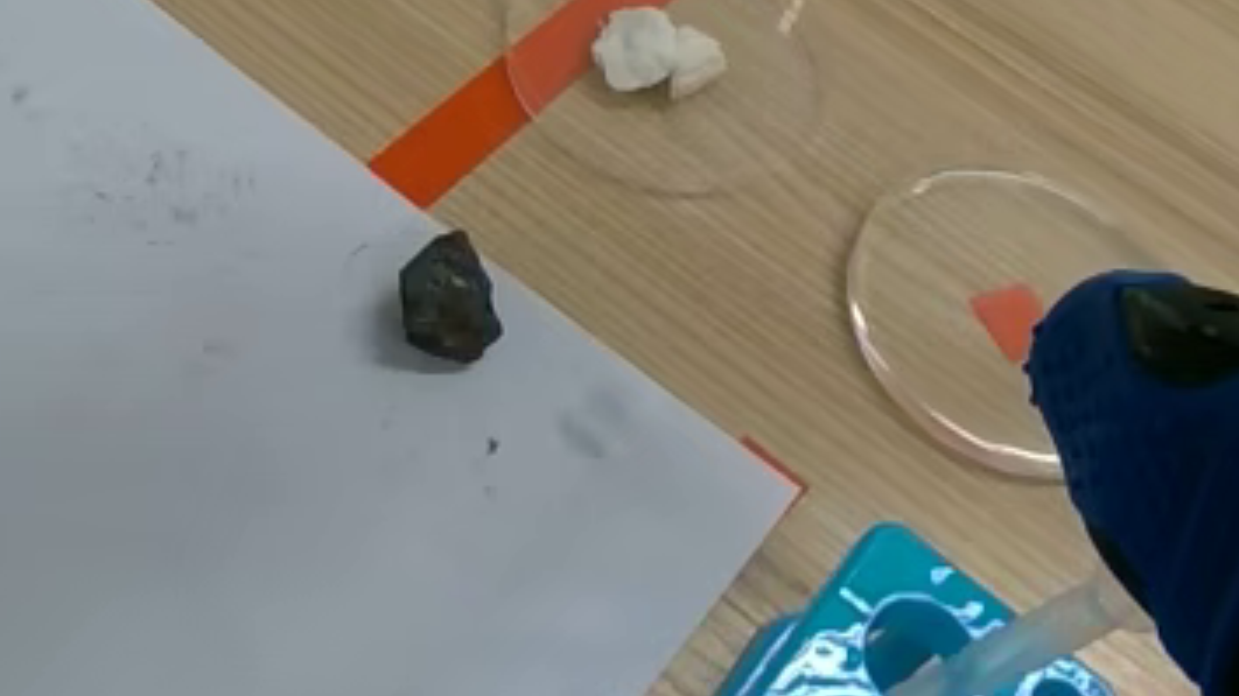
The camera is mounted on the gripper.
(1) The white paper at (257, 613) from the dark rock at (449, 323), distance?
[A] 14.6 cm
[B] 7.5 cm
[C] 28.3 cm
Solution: B
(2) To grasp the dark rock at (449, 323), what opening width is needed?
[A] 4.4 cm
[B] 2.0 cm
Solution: B
